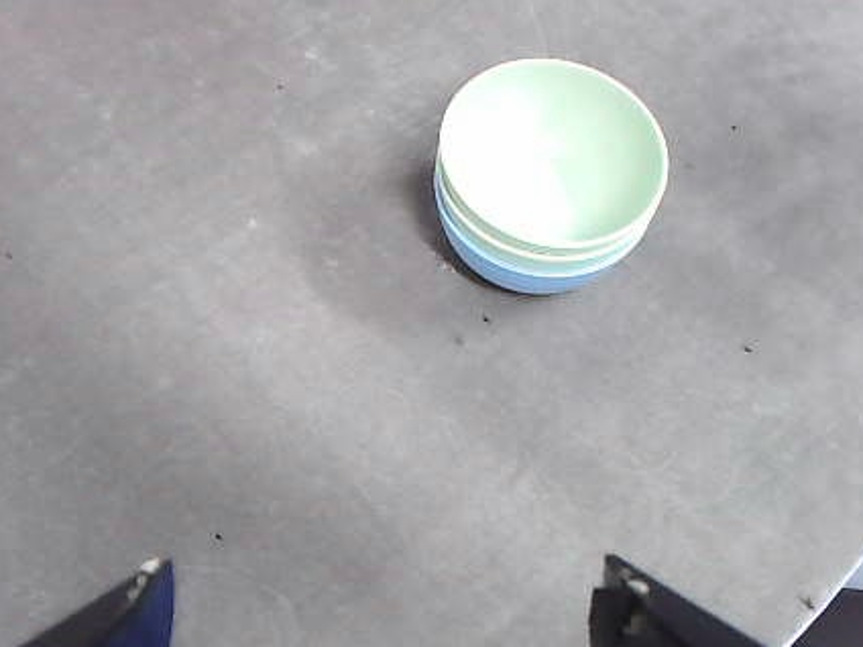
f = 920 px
### Give your best guess for how wide the stacked bowls located at (x=552, y=175) is.
1. 42.0 cm
2. 14.6 cm
3. 8.6 cm
4. 24.8 cm
2

### What's the camera depth reading for the stacked bowls located at (x=552, y=175)?
1. 63.8 cm
2. 147.4 cm
3. 97.0 cm
1

